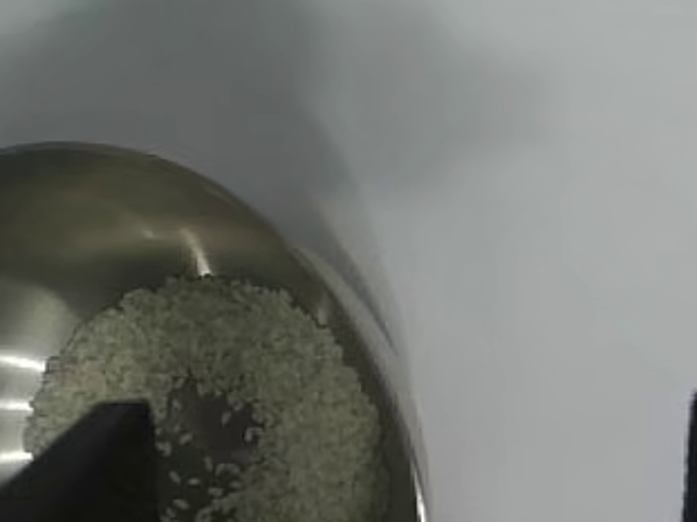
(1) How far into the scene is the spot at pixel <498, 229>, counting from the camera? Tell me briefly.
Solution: The estimated depth of the spot at pixel <498, 229> from the camera is 14.6 in.
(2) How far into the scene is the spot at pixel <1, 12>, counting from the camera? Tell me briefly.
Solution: The estimated depth of the spot at pixel <1, 12> from the camera is 16.8 in.
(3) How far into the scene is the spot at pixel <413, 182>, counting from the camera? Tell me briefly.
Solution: The estimated depth of the spot at pixel <413, 182> from the camera is 14.9 in.
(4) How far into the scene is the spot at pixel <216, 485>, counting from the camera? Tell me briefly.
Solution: The estimated depth of the spot at pixel <216, 485> from the camera is 15.9 in.
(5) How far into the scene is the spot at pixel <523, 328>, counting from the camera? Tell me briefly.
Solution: The estimated depth of the spot at pixel <523, 328> from the camera is 14.5 in.
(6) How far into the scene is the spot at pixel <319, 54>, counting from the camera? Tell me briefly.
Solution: The estimated depth of the spot at pixel <319, 54> from the camera is 15.3 in.
